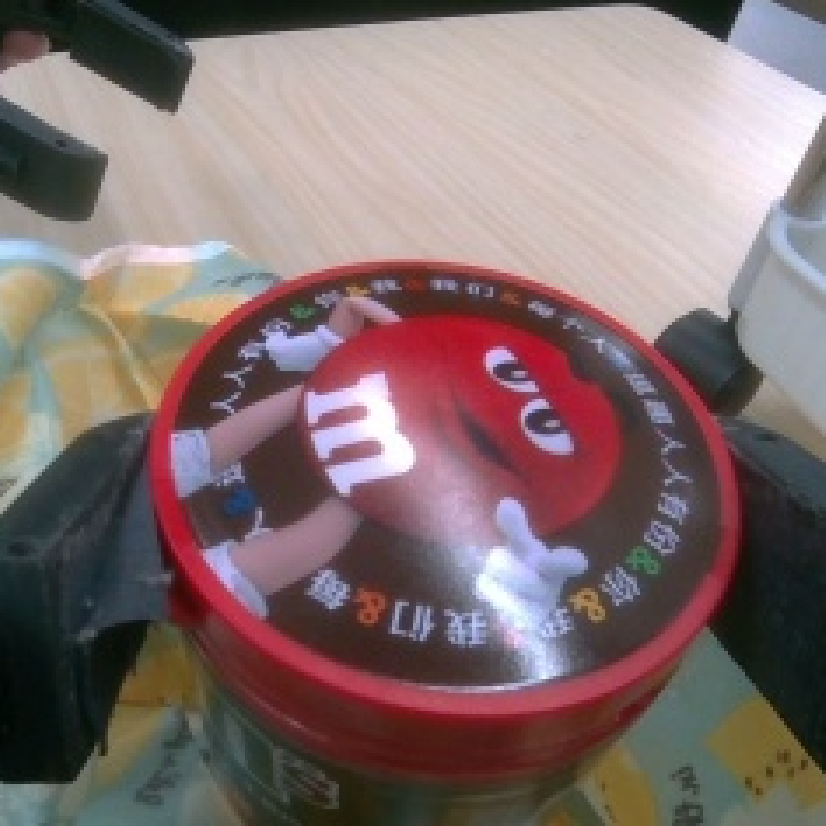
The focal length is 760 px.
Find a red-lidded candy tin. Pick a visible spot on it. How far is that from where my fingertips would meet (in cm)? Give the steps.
Where the fingertips would meet: pixel (412, 450), depth ≈ 11.2 cm
Red-lidded candy tin: pixel (442, 481), depth ≈ 7.7 cm
Ahead = object depth − fingertip depth = 7.7 − 11.2 = -3.5 cm
Right of the fingertips ≈ 0.0 cm
Down from the fingertips ≈ 0.1 cm
Straight-line distance = √(ahead² + right² + down²) = √((-3.5)² + 0.0² + 0.1²) = 3.5 cm
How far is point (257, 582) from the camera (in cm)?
6.9
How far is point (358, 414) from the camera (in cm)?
8.3
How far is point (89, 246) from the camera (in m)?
0.31
